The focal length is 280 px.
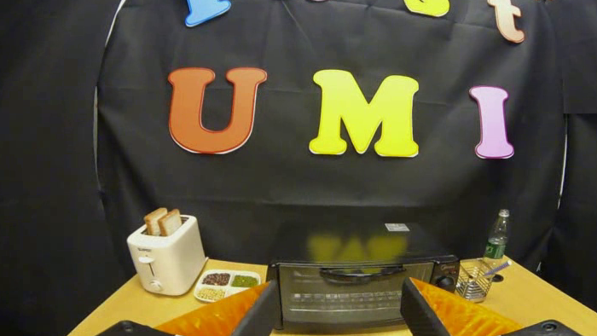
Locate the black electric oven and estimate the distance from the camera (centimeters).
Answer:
(359,285), 40.1 centimeters

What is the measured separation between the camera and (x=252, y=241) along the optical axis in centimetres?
80.8

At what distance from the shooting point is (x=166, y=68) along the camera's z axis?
29.10 inches

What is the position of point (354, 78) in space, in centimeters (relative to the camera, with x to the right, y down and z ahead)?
(16.4, -31.6, 78.5)

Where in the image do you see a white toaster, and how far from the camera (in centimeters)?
(168,255), 49.6 centimeters

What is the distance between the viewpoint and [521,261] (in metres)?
0.76

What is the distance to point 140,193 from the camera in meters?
0.77

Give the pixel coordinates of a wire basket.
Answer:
(477,279)

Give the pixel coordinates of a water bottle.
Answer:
[497, 238]

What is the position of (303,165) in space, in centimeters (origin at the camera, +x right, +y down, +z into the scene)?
(1.3, -0.7, 80.3)

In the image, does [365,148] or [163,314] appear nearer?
[163,314]

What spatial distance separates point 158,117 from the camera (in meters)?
0.75

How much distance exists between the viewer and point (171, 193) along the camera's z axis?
778 mm

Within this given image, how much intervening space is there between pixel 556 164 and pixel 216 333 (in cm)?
121.0

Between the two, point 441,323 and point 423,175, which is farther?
point 423,175

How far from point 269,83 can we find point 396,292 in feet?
2.34

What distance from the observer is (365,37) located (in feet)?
2.53

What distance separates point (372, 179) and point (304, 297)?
1.613ft

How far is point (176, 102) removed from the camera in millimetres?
761

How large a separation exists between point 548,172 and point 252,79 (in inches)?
45.18
